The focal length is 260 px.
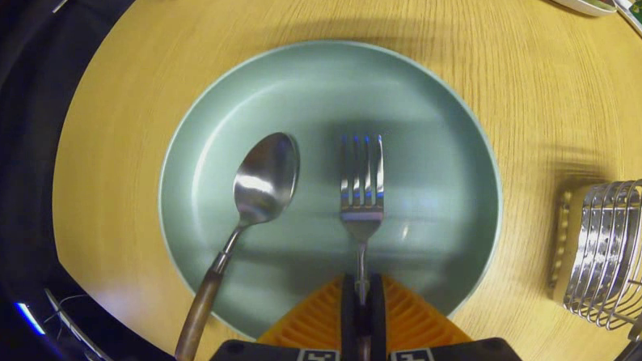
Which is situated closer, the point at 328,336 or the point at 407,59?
the point at 328,336

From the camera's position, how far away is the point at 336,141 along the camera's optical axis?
15.8 centimetres

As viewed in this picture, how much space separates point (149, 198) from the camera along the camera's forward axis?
20.0 centimetres

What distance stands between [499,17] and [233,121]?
0.768ft

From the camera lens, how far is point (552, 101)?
129 millimetres

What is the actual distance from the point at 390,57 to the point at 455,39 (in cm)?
7.6

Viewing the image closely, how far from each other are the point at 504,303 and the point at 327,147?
0.554 feet

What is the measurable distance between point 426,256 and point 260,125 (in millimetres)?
138

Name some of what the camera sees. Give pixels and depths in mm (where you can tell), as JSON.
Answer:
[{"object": "pale green plate", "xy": [441, 117], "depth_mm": 134}, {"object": "fork", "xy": [362, 188], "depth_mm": 146}, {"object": "wire cutlery holder", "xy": [631, 248]}, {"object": "desk", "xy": [554, 87], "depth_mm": 129}, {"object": "spoon", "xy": [251, 215], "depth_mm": 163}]

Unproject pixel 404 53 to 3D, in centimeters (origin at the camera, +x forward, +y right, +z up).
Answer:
(15.9, 5.5, 10.3)

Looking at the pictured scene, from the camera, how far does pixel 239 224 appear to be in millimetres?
164

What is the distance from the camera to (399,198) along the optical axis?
0.15 meters

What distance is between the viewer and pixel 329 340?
79mm

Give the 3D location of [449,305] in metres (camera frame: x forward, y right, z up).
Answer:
(0.113, 0.064, -0.077)

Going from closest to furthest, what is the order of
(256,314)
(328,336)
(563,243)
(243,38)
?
(328,336) < (563,243) < (256,314) < (243,38)

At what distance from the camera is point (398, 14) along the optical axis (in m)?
0.16

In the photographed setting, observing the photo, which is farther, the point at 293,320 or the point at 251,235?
the point at 251,235

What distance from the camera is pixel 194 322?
0.424ft
